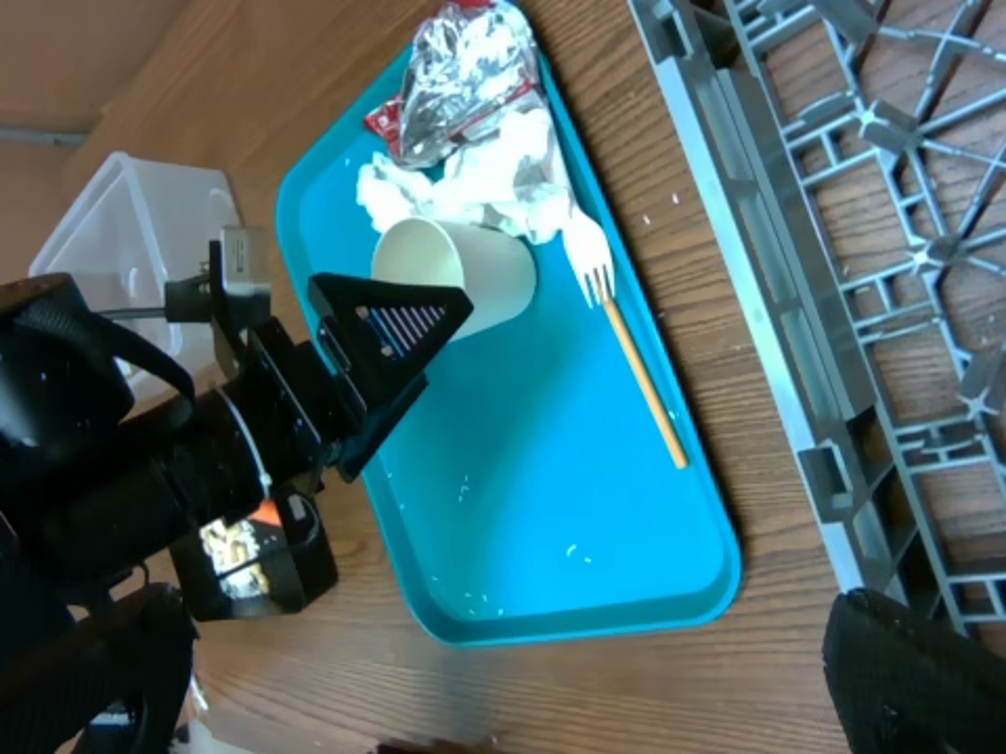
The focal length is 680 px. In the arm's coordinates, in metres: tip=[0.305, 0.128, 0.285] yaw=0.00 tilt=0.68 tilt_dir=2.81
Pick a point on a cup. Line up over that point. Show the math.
Cup: at (432, 252)
Spot straight below the gripper: (883, 346)
Gap right in the picture ~ -0.233 m
Gap up in the picture ~ 0.037 m
Picture right, in the arm's axes = (cos(yaw), sin(yaw)) = (cos(0.00), sin(0.00)) = (1.000, 0.000)
Picture up, in the arm's axes = (-sin(yaw), cos(yaw)) = (0.000, 1.000)
Move = gap right * picture right + gap up * picture up = -0.233 * (1.000, 0.000) + 0.037 * (0.000, 1.000) = (-0.233, 0.037) m
Target = tip + move = (0.305, 0.128) + (-0.233, 0.037) = (0.072, 0.165) m
Length of the move = sqrt((-0.233)**2 + 0.037**2) = 0.236 m
Lined up before the move (within 0.02 m)? 0.236 >= 0.02, so no
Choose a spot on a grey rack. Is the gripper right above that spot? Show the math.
Grey rack: at (814, 306)
Spot straight below the gripper: (883, 346)
Gap right in the picture ~ -0.020 m
Gap up in the picture ~ 0.021 m
Picture right, in the arm's axes = (cos(yaw), sin(yaw)) = (cos(0.00), sin(0.00)) = (1.000, 0.000)
Picture up, in the arm's axes = (-sin(yaw), cos(yaw)) = (0.000, 1.000)
Move = gap right * picture right + gap up * picture up = -0.020 * (1.000, 0.000) + 0.021 * (0.000, 1.000) = (-0.020, 0.021) m
Target = tip + move = (0.305, 0.128) + (-0.020, 0.021) = (0.285, 0.149) m
Length of the move = sqrt((-0.020)**2 + 0.021**2) = 0.029 m
Lined up (within 0.02 m)? 0.029 >= 0.02, so no
